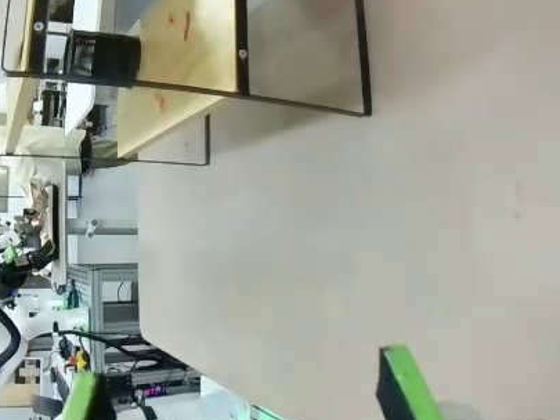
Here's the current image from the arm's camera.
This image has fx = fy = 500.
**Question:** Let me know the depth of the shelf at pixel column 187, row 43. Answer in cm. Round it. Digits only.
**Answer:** 52

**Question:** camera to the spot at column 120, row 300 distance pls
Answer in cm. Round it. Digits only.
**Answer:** 257

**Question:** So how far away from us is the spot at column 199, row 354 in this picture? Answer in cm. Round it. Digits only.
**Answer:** 87

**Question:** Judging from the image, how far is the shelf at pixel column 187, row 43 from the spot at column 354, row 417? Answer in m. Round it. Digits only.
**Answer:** 0.46

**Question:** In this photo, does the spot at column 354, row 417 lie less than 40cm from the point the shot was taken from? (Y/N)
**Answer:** N

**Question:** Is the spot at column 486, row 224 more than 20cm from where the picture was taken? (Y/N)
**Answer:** Y

